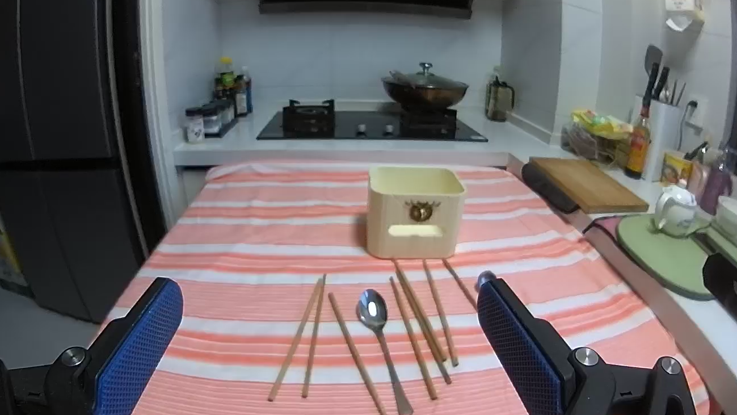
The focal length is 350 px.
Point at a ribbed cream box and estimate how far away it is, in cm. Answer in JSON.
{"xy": [415, 206], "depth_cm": 54.5}
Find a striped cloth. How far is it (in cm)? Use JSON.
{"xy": [248, 252], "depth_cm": 60.3}
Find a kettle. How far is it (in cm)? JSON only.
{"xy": [500, 93], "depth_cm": 133.3}
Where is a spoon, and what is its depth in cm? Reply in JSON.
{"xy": [371, 306], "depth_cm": 45.2}
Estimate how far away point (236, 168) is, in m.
0.946
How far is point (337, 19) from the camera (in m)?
1.376
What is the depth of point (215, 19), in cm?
130.4
